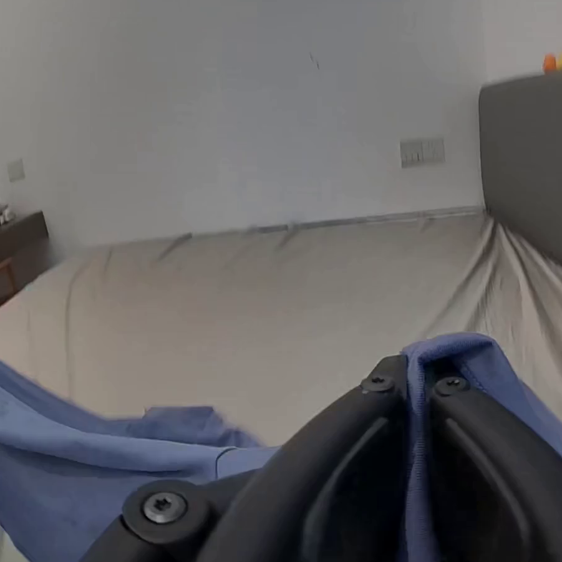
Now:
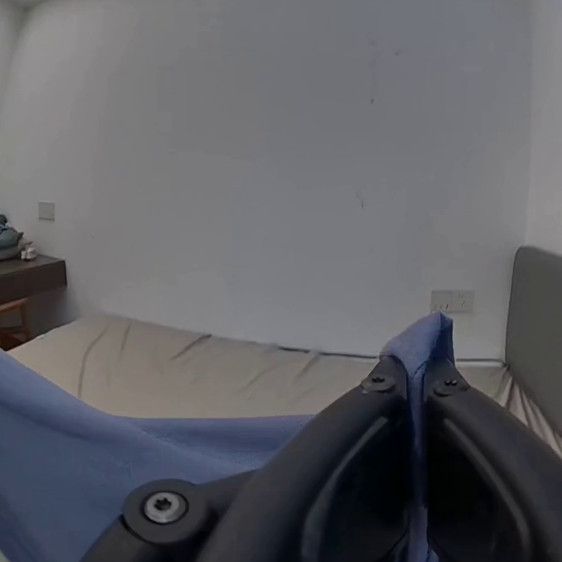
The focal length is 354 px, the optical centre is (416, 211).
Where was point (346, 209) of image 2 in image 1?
[302, 74]
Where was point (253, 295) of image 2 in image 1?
[224, 182]
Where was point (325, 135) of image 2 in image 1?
[272, 8]
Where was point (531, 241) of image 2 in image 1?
[492, 78]
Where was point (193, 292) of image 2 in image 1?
[166, 196]
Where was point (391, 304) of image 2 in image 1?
[361, 162]
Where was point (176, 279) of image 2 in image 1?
[148, 188]
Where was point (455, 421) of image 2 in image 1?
on the gripper
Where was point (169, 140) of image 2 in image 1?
[120, 54]
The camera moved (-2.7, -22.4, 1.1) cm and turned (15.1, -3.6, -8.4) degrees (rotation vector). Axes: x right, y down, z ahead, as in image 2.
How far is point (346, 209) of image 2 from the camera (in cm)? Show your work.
Match in image 1: (302, 74)
Lens distortion: too large to triangulate
Estimated depth: about 137.7 cm
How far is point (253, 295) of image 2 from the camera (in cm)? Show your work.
Match in image 1: (224, 182)
Lens distortion: too large to triangulate
Estimated depth: about 135.2 cm
